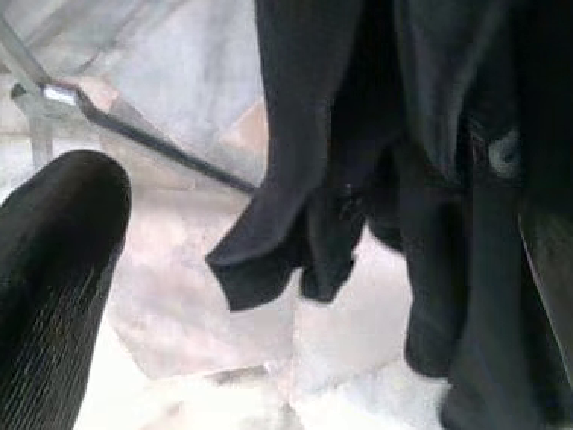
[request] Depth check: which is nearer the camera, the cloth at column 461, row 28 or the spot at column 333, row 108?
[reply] the cloth at column 461, row 28
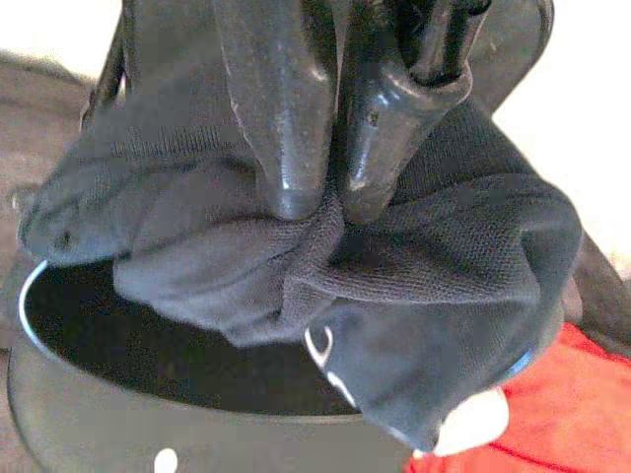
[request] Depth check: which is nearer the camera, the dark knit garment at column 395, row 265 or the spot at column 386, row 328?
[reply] the dark knit garment at column 395, row 265
